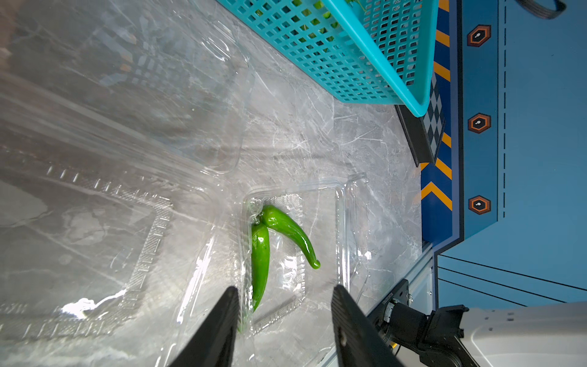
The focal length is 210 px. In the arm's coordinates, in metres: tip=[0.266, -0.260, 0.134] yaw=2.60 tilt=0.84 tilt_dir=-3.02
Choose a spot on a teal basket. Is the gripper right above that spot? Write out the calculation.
Teal basket: at (361, 46)
Spot straight below the gripper: (201, 241)
Gap right in the image: about 0.084 m
Gap up in the image: about 0.146 m
Image right, in the arm's axes = (cos(yaw), sin(yaw)) = (cos(2.60), sin(2.60)) = (-0.857, 0.516)
Image up, in the arm's axes = (-sin(yaw), cos(yaw)) = (-0.516, -0.857)
Move = gap right * image right + gap up * image up = 0.084 * (-0.857, 0.516) + 0.146 * (-0.516, -0.857) = (-0.147, -0.082) m
Target = tip + move = (0.266, -0.260) + (-0.147, -0.082) = (0.119, -0.342) m
Length of the move = sqrt((-0.147)^2 + (-0.082)^2) = 0.168 m
Lined up (within 0.02 m)? 0.168 >= 0.02, so no
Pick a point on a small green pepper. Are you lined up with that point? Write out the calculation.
Small green pepper: at (276, 219)
Spot straight below the gripper: (201, 241)
Gap right in the image: about 0.074 m
Gap up in the image: about 0.011 m
Image right, in the arm's axes = (cos(yaw), sin(yaw)) = (cos(2.60), sin(2.60)) = (-0.857, 0.516)
Image up, in the arm's axes = (-sin(yaw), cos(yaw)) = (-0.516, -0.857)
Move = gap right * image right + gap up * image up = 0.074 * (-0.857, 0.516) + 0.011 * (-0.516, -0.857) = (-0.069, 0.029) m
Target = tip + move = (0.266, -0.260) + (-0.069, 0.029) = (0.197, -0.231) m
Length of the move = sqrt((-0.069)^2 + 0.029^2) = 0.075 m
Lined up (within 0.02 m)? 0.075 >= 0.02, so no
